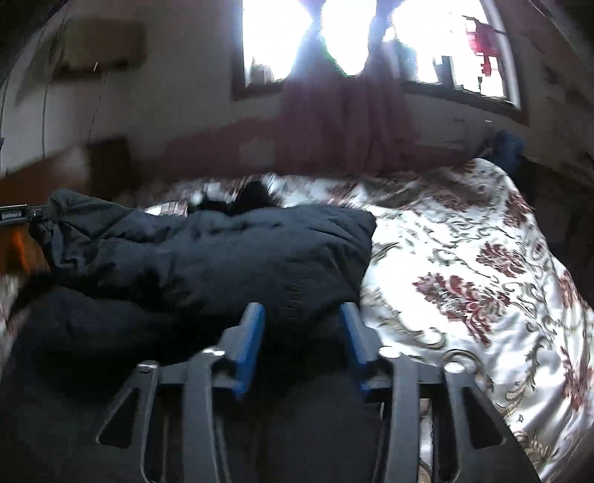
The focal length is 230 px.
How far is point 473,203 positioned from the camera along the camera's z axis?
0.69 m

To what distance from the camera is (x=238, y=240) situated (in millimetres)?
185

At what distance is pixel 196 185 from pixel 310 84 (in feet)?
2.40

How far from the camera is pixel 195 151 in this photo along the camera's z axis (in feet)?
3.88

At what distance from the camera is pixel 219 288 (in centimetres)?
14.6

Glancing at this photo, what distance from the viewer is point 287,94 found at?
92.9 cm

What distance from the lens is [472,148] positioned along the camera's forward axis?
2.802 ft

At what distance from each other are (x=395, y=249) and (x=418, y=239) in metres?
0.12

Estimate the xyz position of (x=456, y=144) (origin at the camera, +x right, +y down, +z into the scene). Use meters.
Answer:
(0.811, -0.550, 0.875)

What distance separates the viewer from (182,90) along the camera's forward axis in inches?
39.40

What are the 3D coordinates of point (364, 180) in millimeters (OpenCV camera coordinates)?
(258, -281, 852)

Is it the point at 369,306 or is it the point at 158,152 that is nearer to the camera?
the point at 369,306

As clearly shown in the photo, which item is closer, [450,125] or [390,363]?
[390,363]

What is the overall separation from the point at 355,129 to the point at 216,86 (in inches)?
32.25

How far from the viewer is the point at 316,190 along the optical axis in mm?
801

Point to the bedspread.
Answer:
(463, 260)

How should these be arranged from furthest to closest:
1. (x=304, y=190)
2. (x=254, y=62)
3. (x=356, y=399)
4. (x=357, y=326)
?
(x=254, y=62) > (x=304, y=190) > (x=356, y=399) > (x=357, y=326)

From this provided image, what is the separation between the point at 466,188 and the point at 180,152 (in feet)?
5.03
